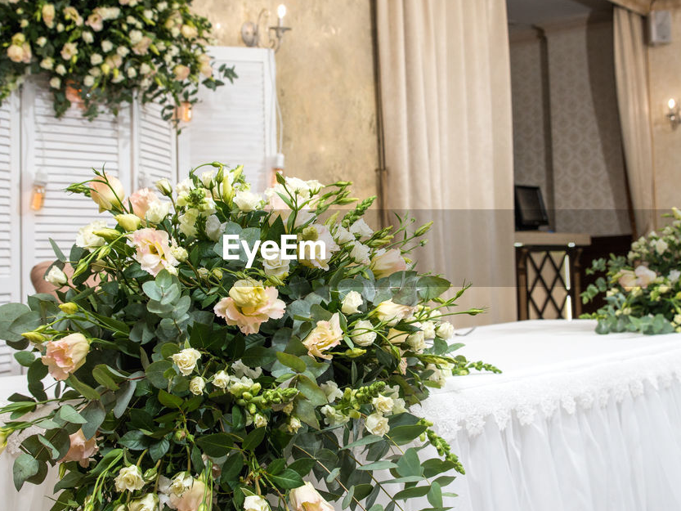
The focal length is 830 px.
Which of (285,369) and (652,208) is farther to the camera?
(652,208)

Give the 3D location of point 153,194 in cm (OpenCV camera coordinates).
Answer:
(-28, -9, 124)

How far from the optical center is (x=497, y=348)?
2.22 m

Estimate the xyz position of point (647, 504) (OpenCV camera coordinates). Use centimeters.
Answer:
(73, 59, 198)

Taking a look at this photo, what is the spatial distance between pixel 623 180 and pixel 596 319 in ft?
17.1

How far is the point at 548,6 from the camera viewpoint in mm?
7487

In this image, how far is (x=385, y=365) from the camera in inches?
47.2

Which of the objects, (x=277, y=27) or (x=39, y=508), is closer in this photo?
(x=39, y=508)

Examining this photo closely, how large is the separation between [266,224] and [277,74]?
3.59 metres

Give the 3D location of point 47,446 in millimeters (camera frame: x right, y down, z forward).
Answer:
(-341, 221, 978)

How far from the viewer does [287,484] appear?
3.20 ft

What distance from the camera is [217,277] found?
1.09 m

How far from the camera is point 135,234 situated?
1.06 metres

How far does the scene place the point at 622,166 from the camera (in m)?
7.61

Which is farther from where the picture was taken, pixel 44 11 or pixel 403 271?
pixel 44 11

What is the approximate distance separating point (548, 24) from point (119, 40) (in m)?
5.59

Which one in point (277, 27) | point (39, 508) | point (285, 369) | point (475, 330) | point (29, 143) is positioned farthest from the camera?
point (277, 27)

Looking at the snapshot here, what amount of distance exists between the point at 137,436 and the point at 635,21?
7.41 m

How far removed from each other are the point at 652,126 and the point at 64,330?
24.3 ft

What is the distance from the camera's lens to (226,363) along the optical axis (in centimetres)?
106

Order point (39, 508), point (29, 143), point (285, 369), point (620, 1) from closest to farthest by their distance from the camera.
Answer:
point (285, 369), point (39, 508), point (29, 143), point (620, 1)

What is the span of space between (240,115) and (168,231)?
307 cm

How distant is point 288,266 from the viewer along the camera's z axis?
3.76 ft
